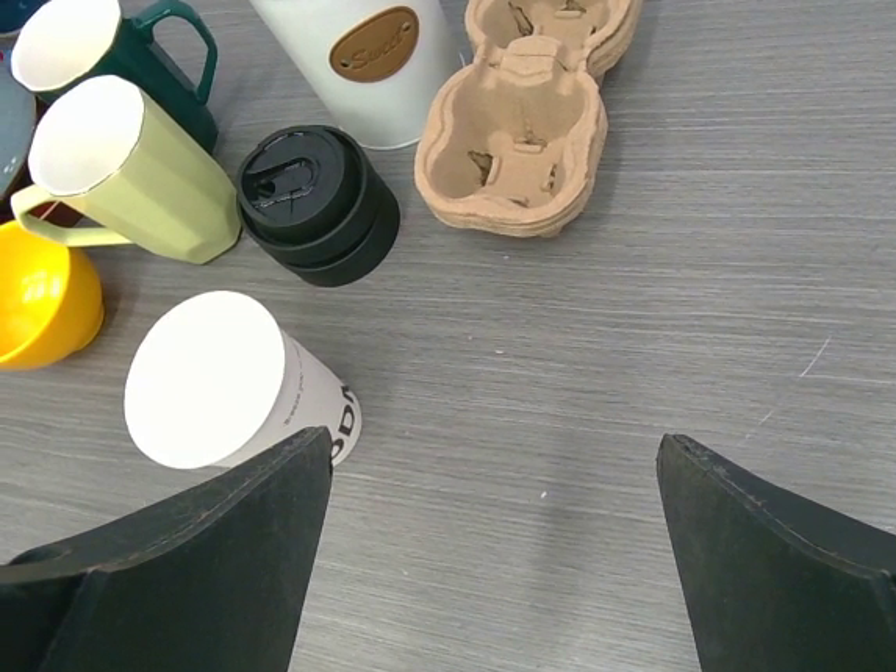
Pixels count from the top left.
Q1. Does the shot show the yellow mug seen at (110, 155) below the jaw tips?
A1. No.

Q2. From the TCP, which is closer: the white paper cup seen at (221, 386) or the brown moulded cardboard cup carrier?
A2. The white paper cup.

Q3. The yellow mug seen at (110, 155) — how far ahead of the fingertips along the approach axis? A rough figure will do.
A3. 24 cm.

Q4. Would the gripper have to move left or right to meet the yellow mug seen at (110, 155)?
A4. Left.

